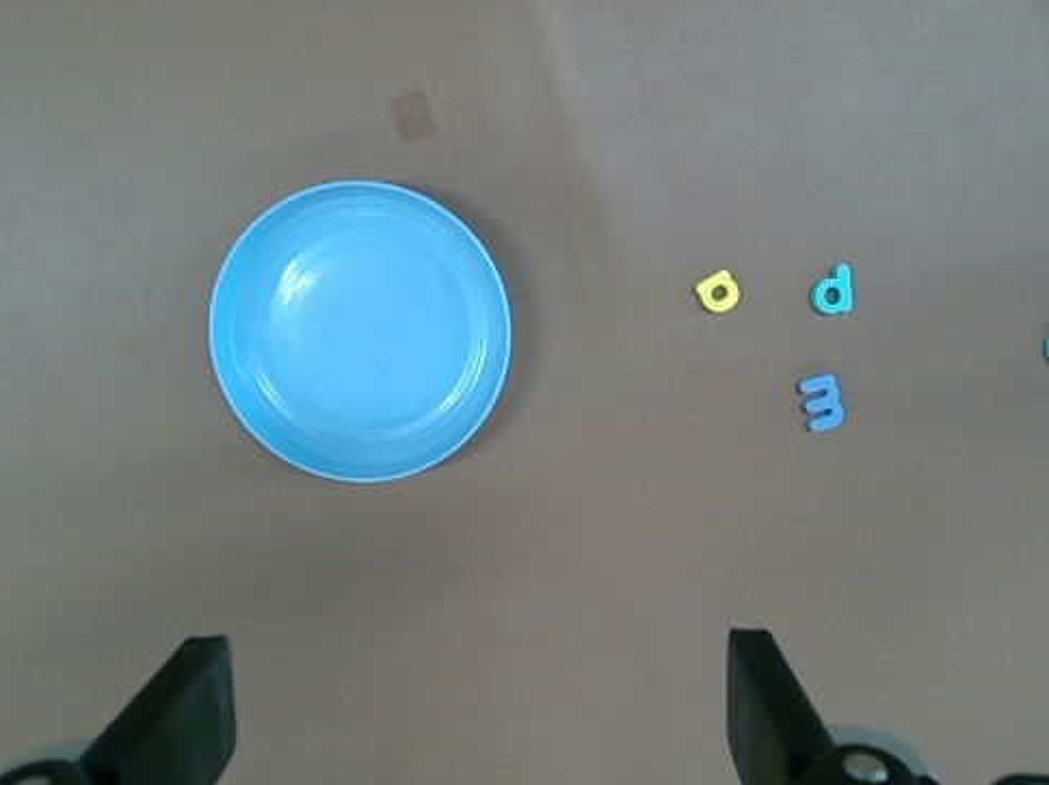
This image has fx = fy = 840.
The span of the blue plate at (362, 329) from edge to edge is 198mm.
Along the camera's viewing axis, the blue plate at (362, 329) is 565mm out.
